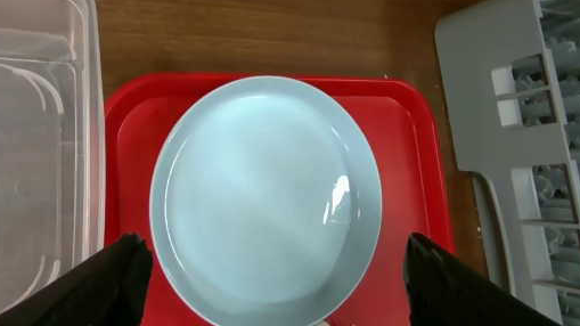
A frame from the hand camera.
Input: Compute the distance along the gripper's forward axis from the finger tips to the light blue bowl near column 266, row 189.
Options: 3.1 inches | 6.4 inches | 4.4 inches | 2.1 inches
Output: 6.4 inches
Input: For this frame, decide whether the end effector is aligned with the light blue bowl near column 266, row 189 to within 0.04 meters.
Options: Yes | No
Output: No
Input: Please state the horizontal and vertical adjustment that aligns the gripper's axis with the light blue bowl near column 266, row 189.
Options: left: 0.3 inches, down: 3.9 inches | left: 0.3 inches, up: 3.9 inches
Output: left: 0.3 inches, down: 3.9 inches
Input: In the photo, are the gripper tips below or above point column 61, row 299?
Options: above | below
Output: above
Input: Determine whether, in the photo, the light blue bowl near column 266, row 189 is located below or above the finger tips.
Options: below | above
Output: above
